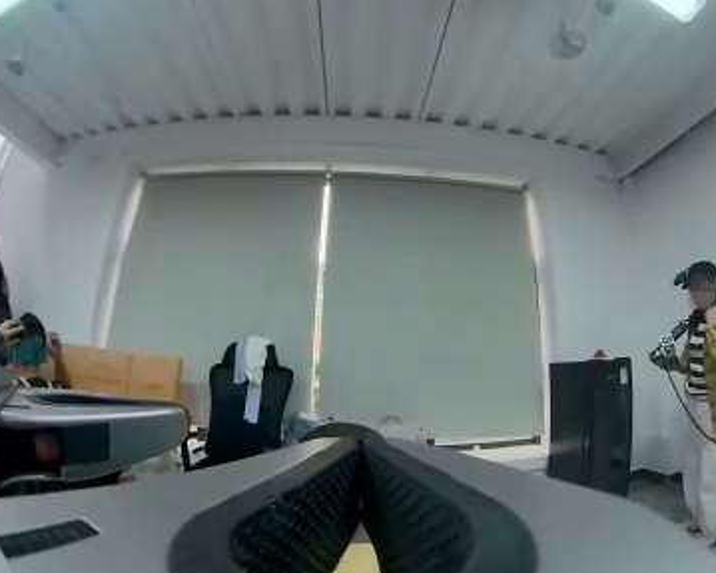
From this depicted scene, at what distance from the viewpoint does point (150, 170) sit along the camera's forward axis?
2.647 m

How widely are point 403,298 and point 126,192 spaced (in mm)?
2874

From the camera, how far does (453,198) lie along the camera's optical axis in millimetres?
2674

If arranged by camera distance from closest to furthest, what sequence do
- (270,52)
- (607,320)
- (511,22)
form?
(511,22) < (270,52) < (607,320)

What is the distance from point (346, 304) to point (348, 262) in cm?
36.1

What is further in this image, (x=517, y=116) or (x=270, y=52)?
(x=517, y=116)

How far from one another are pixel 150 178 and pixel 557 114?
13.077 ft

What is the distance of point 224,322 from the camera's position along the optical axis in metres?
2.390

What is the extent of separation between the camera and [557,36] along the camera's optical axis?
1.201 m

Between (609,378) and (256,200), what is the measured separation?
10.394 feet

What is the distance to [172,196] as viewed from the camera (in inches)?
103.84

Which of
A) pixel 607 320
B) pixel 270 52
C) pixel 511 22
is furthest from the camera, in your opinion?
pixel 607 320

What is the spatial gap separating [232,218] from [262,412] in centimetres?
170.5

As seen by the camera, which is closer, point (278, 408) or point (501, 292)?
point (278, 408)

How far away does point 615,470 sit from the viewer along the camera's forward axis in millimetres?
1497

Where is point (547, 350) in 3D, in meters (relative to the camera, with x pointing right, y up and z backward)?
(1.623, -0.547, -2.304)

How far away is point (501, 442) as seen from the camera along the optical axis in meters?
2.210

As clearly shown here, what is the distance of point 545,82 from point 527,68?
0.730ft

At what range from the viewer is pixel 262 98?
231.1 centimetres

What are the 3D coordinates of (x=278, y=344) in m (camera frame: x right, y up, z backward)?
(-0.648, -0.471, -2.379)

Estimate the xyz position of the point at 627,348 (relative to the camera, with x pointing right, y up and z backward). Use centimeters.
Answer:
(245.7, -56.4, -217.7)

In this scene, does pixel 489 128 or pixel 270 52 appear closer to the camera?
pixel 270 52

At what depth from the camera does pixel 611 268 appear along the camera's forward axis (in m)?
2.347
